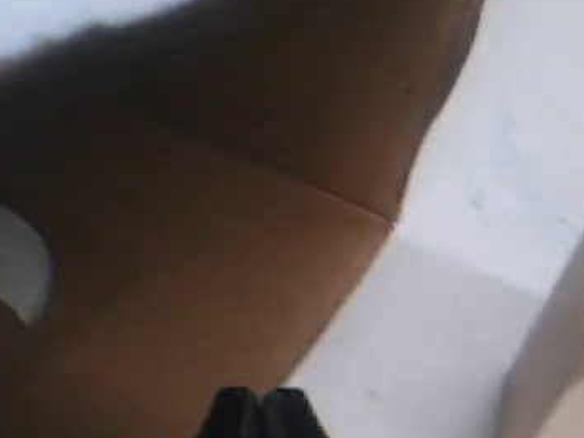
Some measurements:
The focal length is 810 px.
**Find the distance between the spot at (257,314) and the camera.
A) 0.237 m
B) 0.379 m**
A)

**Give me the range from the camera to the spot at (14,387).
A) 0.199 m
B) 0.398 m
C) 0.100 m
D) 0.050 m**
A)

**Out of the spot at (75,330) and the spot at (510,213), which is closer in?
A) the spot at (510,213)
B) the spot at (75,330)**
B)

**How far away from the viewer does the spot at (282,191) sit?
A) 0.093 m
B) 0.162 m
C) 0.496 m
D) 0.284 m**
D)

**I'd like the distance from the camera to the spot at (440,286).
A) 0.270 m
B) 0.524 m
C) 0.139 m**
A)

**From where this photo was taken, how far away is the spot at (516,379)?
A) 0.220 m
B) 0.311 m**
A)

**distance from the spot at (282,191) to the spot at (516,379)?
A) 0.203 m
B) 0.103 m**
B)

